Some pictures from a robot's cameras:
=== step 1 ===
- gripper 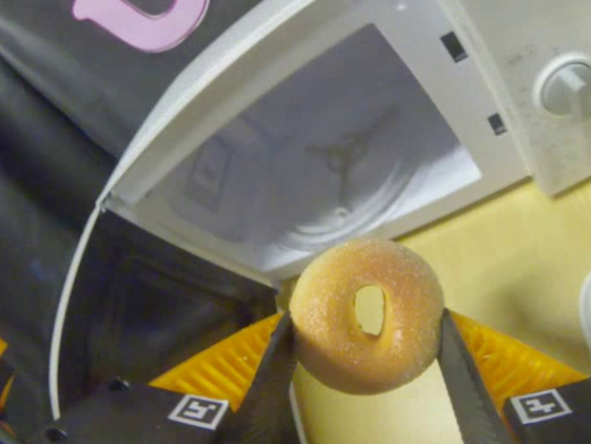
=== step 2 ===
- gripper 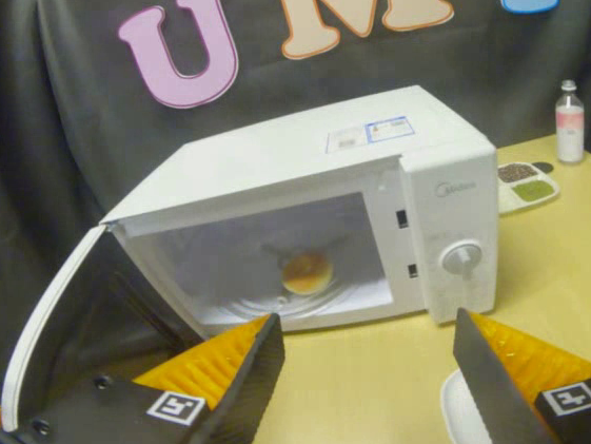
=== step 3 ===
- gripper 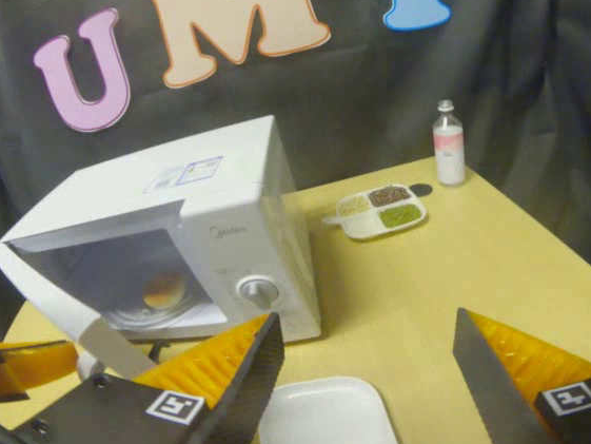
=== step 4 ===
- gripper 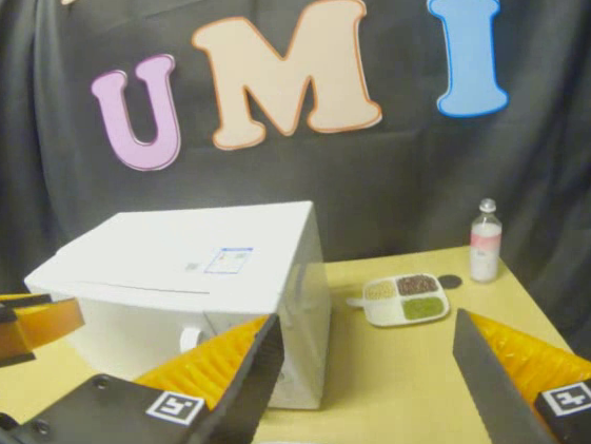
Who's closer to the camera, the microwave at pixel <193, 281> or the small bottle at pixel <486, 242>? The microwave.
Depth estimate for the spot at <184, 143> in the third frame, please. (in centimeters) 49.9 centimeters.
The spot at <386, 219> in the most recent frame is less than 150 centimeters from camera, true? Yes.
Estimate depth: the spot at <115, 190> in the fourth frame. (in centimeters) 85.5 centimeters.
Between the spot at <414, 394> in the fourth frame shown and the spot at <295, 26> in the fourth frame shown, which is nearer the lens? The spot at <414, 394> in the fourth frame shown.
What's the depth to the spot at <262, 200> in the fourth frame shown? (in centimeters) 77.3 centimeters.
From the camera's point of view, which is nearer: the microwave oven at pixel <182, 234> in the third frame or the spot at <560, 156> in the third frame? The microwave oven at pixel <182, 234> in the third frame.
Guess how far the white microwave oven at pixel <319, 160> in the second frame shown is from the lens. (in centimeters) 31.3 centimeters.
